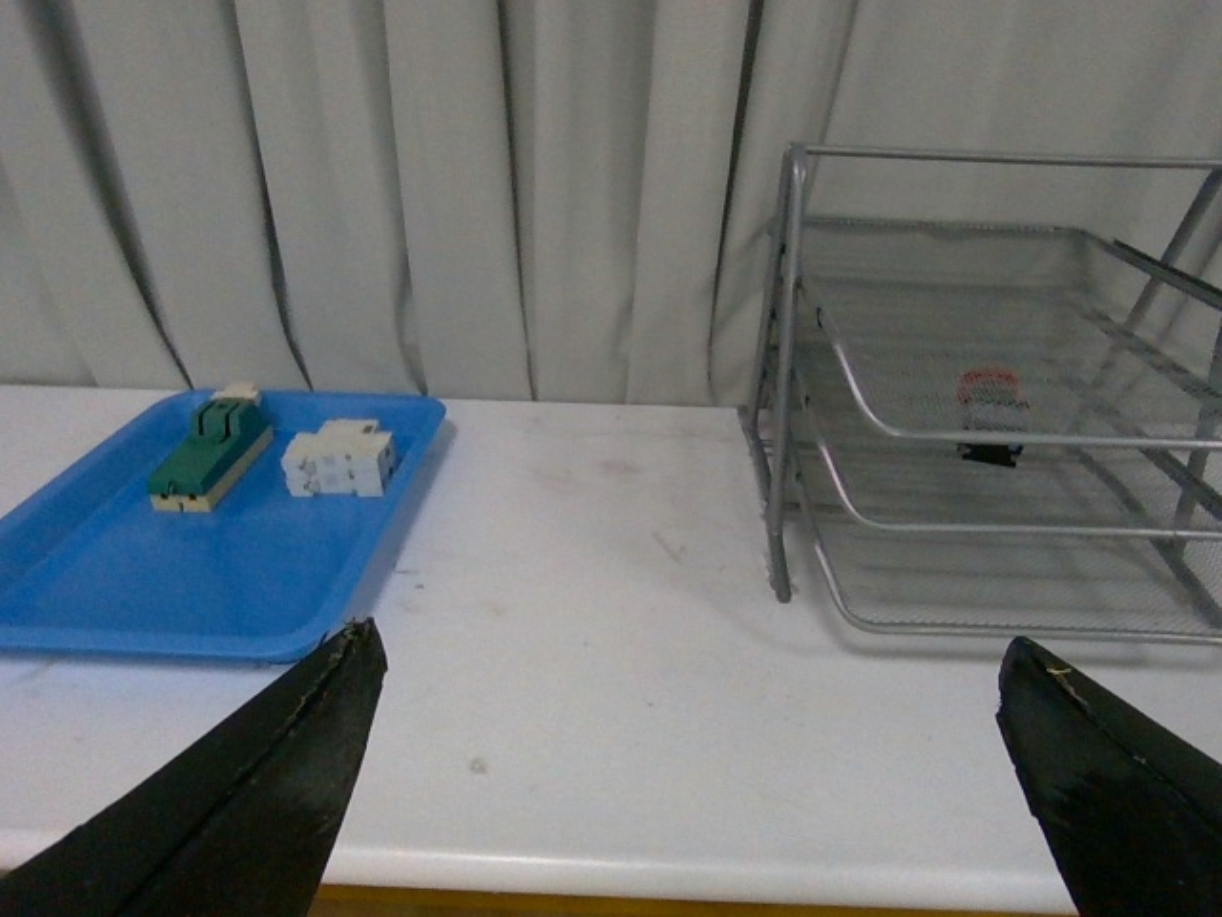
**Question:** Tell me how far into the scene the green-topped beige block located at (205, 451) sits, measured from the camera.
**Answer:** 0.613 m, roughly.

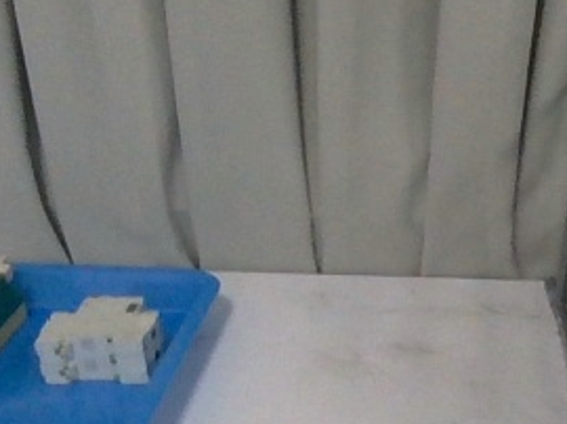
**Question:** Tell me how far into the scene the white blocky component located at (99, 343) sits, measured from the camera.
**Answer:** 0.584 m, roughly.

